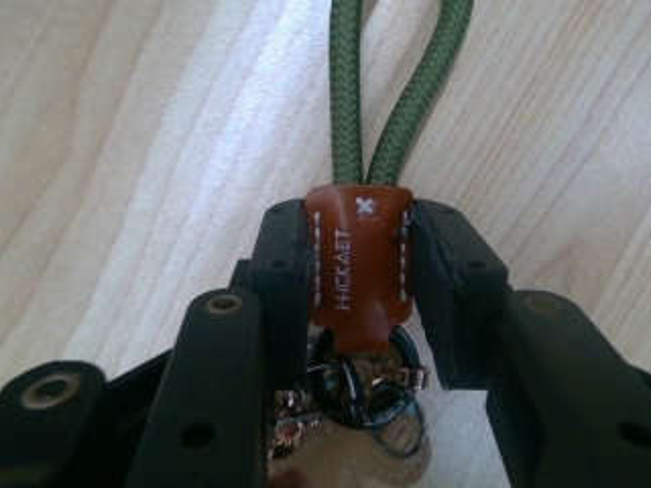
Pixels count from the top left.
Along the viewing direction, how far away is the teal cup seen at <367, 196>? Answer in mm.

not found

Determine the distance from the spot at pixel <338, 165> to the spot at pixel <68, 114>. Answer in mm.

72

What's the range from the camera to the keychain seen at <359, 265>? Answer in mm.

87

